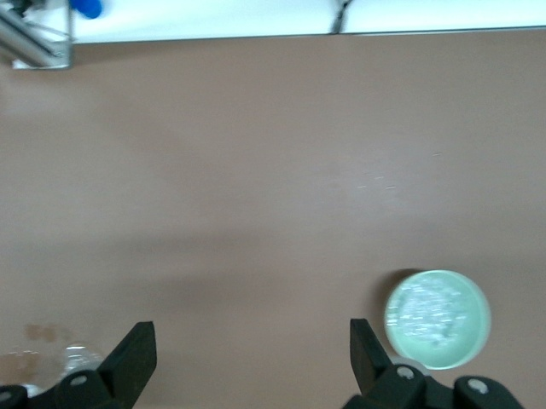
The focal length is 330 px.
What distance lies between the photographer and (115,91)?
509 mm

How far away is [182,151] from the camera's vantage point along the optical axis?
0.507m

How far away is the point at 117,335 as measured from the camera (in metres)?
0.502

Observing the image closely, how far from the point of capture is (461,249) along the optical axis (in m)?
0.500

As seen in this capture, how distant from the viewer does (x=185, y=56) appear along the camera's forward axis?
1.669ft

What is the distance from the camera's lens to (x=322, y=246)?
0.502 meters

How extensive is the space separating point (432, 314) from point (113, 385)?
474 mm

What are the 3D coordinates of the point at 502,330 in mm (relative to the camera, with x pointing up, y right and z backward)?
(-190, 346, -498)

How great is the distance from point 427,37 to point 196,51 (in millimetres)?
359

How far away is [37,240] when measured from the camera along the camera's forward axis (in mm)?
505

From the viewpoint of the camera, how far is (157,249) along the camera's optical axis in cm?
50.4

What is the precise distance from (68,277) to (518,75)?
76.0cm

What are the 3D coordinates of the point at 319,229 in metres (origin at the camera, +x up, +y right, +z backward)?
(-0.036, 0.067, -0.503)

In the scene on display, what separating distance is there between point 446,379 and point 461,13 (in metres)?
0.562
